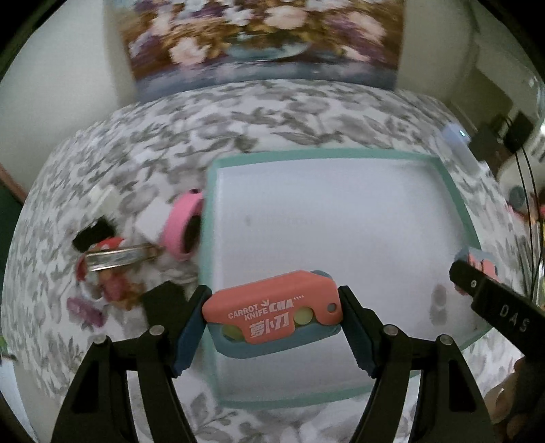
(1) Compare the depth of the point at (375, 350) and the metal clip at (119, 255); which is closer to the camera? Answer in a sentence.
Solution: In this photo, of the point at (375, 350) and the metal clip at (119, 255), the one closer to the camera is the point at (375, 350).
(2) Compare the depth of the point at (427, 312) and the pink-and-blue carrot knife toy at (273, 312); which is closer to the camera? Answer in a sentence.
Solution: In this photo, of the point at (427, 312) and the pink-and-blue carrot knife toy at (273, 312), the one closer to the camera is the pink-and-blue carrot knife toy at (273, 312).
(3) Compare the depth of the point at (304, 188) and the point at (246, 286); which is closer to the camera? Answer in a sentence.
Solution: In this photo, of the point at (304, 188) and the point at (246, 286), the one closer to the camera is the point at (246, 286).
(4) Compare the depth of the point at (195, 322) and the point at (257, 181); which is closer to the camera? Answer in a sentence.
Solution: In this photo, of the point at (195, 322) and the point at (257, 181), the one closer to the camera is the point at (195, 322).
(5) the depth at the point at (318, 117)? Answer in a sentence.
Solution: The picture puts the point at (318, 117) at a depth of 0.275 meters.
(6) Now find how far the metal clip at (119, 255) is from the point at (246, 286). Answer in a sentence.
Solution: The estimated distance from the metal clip at (119, 255) to the point at (246, 286) is 0.139 meters.
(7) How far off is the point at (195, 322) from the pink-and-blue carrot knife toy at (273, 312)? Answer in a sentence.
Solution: A string stretched from the pink-and-blue carrot knife toy at (273, 312) to the point at (195, 322) would measure 0.037 meters.
